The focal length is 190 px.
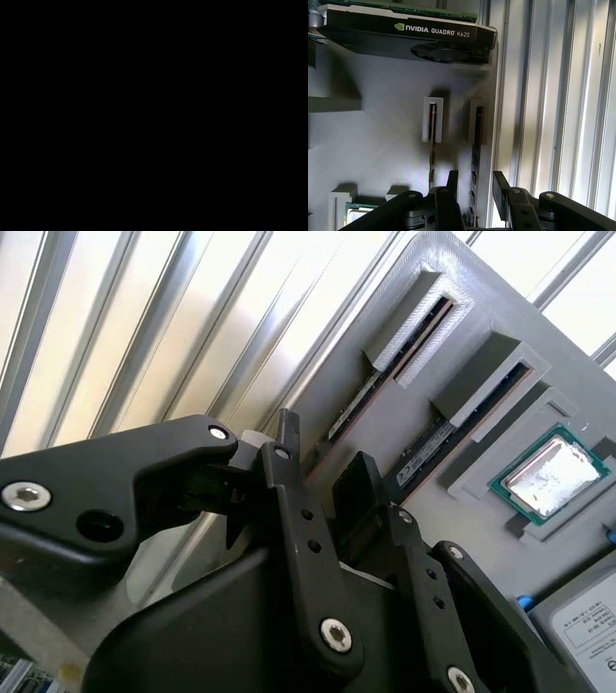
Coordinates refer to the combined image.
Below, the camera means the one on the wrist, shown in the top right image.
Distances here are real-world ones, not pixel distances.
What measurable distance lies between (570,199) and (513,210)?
41 mm

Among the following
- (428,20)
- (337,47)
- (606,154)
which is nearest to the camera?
(428,20)

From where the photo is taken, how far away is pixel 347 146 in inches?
6.50

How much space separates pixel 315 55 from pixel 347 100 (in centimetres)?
5.4

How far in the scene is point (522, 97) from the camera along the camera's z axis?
0.176 m

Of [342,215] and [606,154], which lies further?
[606,154]

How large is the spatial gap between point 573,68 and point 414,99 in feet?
0.490

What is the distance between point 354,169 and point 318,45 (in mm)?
110

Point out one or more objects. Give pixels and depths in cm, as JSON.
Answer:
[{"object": "ram", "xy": [475, 156], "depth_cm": 16.6}, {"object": "tray", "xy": [380, 145], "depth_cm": 16.6}, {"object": "table", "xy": [548, 96], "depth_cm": 17.7}]

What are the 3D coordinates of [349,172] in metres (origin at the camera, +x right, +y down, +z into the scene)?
(-0.100, 0.049, 0.167)

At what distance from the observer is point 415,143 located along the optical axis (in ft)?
0.549

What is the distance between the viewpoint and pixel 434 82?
16.5 cm

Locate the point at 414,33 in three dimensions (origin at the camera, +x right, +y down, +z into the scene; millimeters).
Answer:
(-24, -41, 92)

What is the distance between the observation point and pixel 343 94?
16.2 cm

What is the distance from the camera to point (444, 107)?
167 millimetres

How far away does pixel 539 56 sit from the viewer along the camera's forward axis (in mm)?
174

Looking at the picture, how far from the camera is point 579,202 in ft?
0.613

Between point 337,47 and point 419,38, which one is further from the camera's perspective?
point 337,47
